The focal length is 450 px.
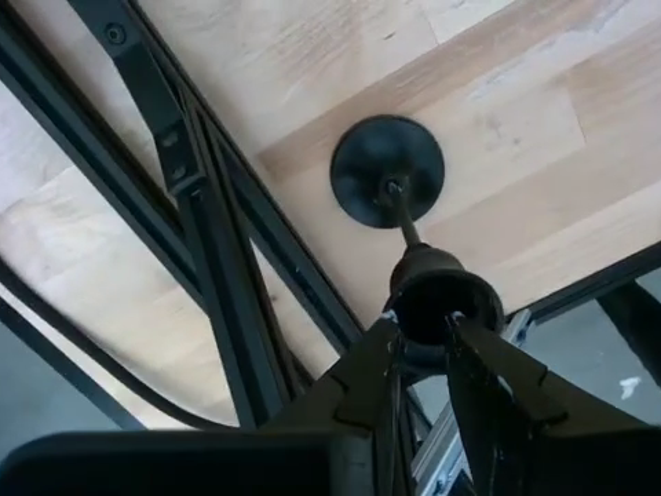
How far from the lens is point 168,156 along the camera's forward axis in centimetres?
22.4

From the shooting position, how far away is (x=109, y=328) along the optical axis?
343 millimetres

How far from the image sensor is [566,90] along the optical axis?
247mm

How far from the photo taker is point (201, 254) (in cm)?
22.0

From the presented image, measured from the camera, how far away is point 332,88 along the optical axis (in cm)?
26.0

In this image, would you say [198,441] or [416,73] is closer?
[198,441]

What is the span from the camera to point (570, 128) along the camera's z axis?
0.842 ft

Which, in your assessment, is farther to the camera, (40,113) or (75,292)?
(75,292)

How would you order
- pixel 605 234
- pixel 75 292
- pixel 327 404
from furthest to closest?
pixel 75 292 → pixel 605 234 → pixel 327 404

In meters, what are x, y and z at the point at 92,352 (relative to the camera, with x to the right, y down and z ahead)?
(-0.176, 0.078, 0.350)

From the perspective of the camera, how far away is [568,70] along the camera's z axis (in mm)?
243

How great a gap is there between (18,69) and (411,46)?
0.211 meters

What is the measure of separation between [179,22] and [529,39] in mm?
193

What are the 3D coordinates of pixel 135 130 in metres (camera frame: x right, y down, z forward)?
(-0.112, -0.068, 0.270)

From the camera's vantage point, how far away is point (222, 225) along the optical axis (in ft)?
0.723

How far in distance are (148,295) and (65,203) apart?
7.8 cm

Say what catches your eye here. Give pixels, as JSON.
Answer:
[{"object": "black candle stick holder", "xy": [406, 219]}]

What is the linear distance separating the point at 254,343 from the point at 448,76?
18.0 cm
